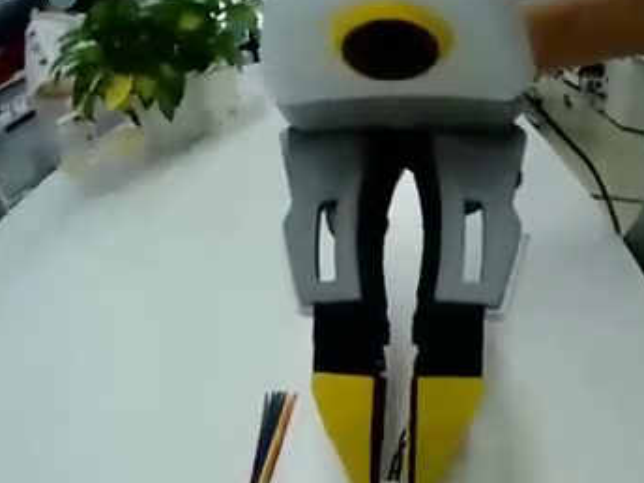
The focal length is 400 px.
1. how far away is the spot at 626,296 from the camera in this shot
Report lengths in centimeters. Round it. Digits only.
20
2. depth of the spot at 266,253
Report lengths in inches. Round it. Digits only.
12
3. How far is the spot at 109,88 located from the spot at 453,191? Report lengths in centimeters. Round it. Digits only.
60
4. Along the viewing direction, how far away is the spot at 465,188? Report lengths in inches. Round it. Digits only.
5
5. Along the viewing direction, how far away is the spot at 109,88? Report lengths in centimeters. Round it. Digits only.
52
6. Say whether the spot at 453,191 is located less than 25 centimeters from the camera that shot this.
yep
